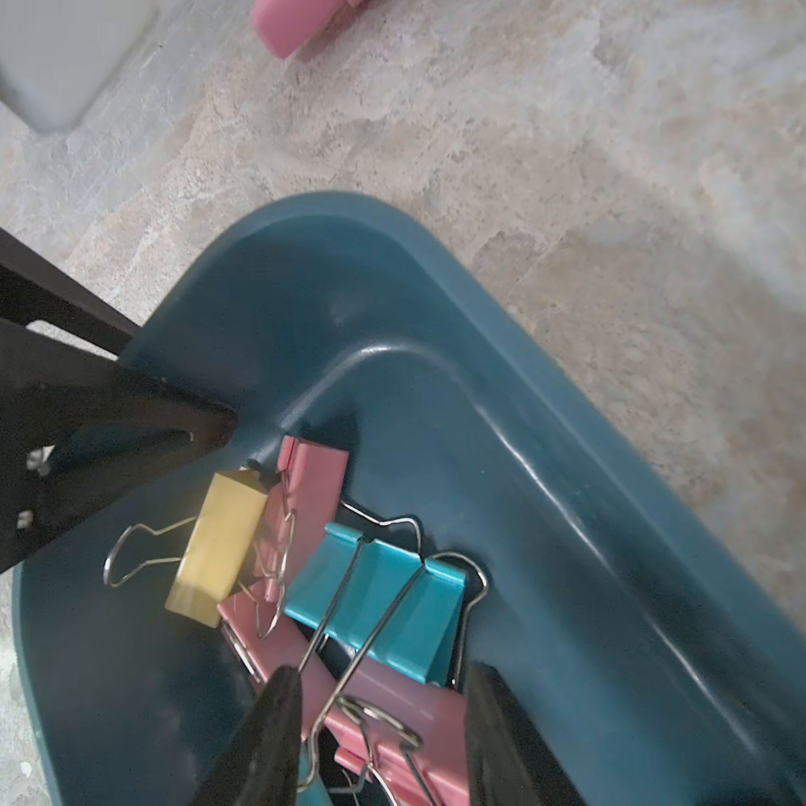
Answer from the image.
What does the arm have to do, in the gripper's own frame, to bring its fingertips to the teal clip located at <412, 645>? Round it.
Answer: right: 1 cm; down: 2 cm; forward: 3 cm
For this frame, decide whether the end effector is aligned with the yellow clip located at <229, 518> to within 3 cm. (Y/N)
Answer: N
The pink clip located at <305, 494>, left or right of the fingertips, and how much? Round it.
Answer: left: 3 cm
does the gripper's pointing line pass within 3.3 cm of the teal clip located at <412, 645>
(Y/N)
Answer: Y
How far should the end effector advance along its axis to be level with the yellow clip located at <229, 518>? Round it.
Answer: 7 cm
